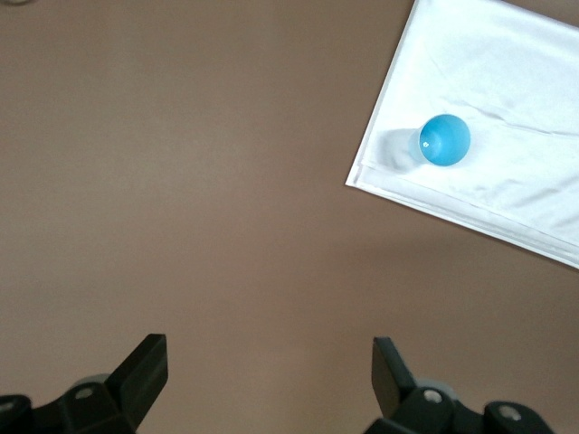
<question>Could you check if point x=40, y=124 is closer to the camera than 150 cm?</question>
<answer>yes</answer>
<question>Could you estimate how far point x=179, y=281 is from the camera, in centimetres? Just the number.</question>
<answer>62.8</answer>
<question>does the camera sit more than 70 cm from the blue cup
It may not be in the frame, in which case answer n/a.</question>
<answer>no</answer>
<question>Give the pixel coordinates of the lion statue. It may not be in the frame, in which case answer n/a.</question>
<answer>n/a</answer>
